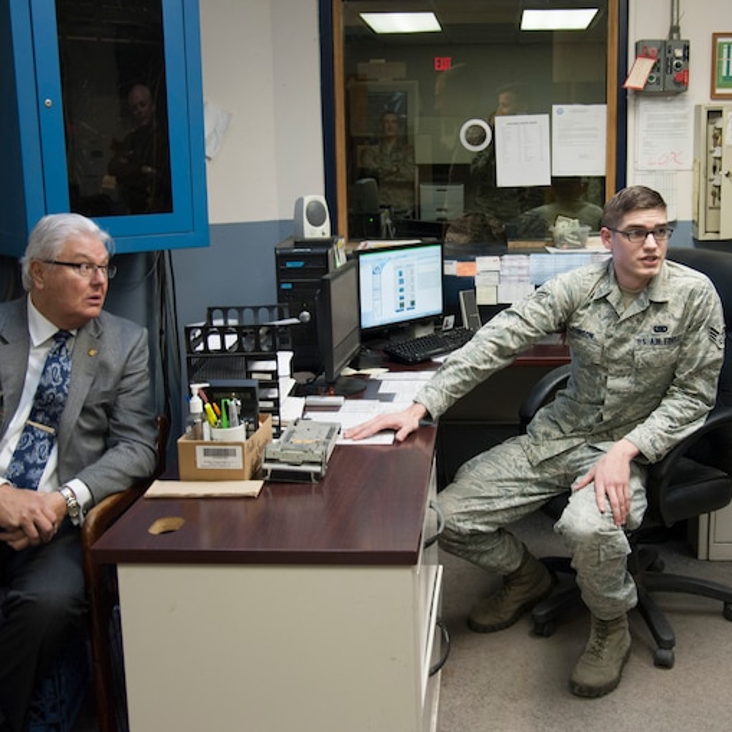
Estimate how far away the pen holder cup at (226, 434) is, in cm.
207.8
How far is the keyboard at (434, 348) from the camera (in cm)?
331.2
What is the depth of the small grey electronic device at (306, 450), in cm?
212.1
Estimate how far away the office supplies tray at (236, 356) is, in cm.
235.7
